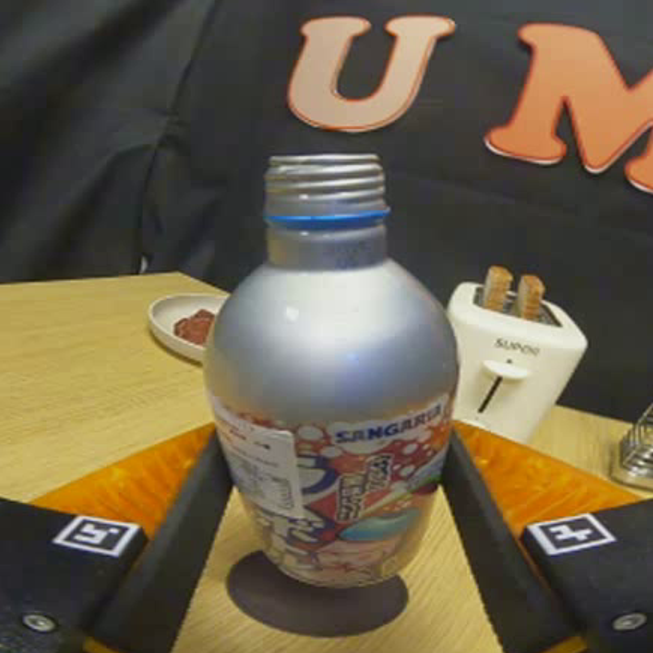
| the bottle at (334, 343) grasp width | 59mm |
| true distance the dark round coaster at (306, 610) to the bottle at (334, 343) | 193mm |
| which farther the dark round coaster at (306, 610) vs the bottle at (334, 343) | the dark round coaster |
